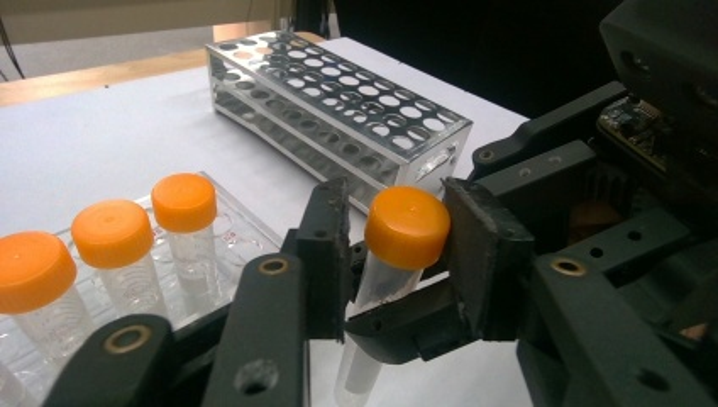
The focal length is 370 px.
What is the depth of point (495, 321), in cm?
7.6
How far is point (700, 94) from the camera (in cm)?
8.8
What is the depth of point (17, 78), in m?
1.255
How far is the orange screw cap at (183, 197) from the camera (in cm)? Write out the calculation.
True size ≈ 2.1 cm
Endpoints: (183, 173), (183, 231)
Size in pixels = 231 - 173 = 58 px
Depth = focal length * true size / size in pixels = 370 * 2.1 / 58 = 13.4 cm
